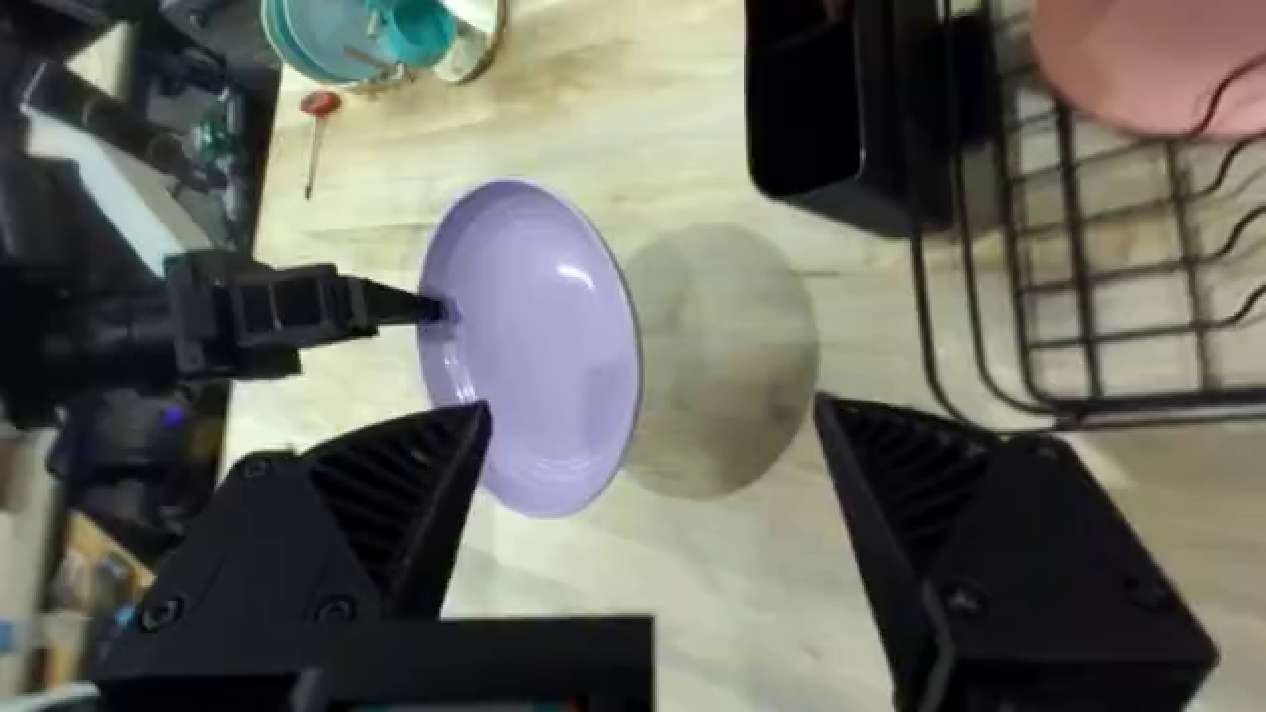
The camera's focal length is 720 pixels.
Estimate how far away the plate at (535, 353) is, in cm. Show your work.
True size ≈ 16.9 cm
Edges: (529, 182), (529, 513)
Apparent size = 513 - 182 = 331 px
Distance = focal length * true size / apparent size = 720 * 16.9 / 331 = 36.8 cm
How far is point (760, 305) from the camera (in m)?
0.44
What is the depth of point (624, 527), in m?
0.49
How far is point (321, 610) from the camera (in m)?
0.12
